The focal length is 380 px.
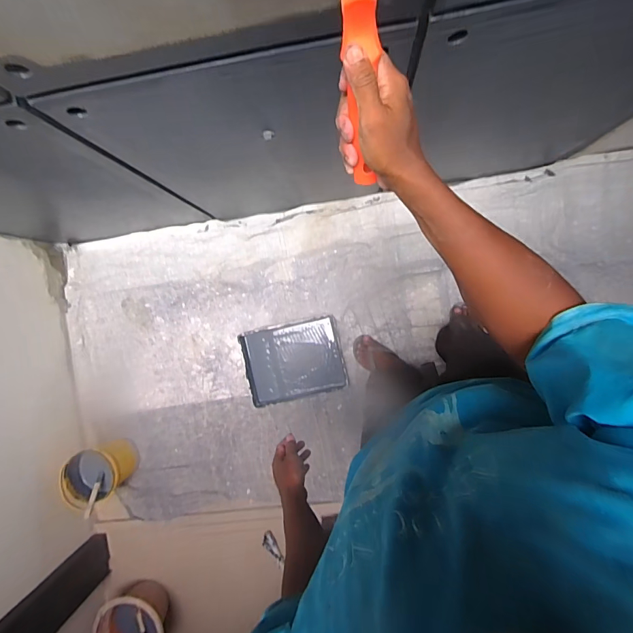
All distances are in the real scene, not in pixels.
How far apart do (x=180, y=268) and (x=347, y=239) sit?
0.629 metres

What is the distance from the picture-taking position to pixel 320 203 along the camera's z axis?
1.376 m

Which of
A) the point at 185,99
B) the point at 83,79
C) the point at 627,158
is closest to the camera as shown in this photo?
the point at 83,79

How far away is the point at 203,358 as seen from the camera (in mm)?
1417

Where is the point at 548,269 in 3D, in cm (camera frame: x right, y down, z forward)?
(21.8, -4.4, 35.5)

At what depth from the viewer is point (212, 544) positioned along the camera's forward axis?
5.173 ft

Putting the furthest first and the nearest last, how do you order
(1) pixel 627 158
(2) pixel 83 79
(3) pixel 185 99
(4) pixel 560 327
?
(1) pixel 627 158, (3) pixel 185 99, (2) pixel 83 79, (4) pixel 560 327

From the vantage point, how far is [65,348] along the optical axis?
1.433m

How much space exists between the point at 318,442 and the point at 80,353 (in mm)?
970

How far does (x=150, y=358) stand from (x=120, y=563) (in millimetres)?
819

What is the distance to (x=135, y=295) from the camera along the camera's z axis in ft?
4.609

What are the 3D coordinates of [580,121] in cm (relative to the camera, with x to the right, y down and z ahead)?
(74.9, -55.4, 107.8)

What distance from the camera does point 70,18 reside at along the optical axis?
1.411 feet

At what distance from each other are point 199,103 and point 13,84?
320mm

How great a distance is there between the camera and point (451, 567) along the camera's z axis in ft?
0.697

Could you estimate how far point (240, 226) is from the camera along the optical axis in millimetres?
1388

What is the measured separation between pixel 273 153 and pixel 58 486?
1.360m

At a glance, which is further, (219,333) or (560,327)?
(219,333)

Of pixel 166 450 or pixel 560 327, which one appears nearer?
pixel 560 327

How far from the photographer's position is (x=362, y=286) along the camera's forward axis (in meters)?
1.312

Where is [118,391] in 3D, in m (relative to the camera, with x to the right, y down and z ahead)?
(-0.761, 0.287, 1.460)

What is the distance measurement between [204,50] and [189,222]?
0.756 meters

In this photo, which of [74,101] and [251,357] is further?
[251,357]
